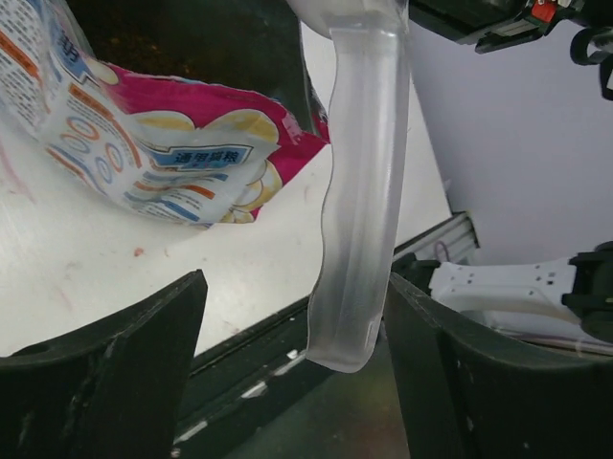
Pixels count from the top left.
Q1. fingertips to the scoop under 2.6 inches?
A1. No.

